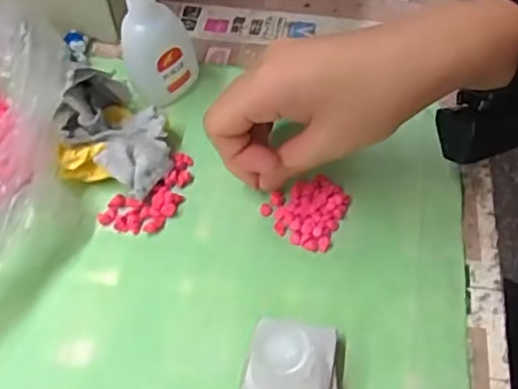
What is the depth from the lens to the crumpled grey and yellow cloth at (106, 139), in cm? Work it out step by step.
Opposite edges: (55, 116), (172, 154)
Actual size parallel to the image plane ≈ 7.2 cm
Size in pixels = √((172 − 55)² + (154 − 116)²) = 123 px
Focal length ≈ 610 px
Distance = focal length × actual size / size in pixels = 610 × 7.2 / 123 = 35.7 cm
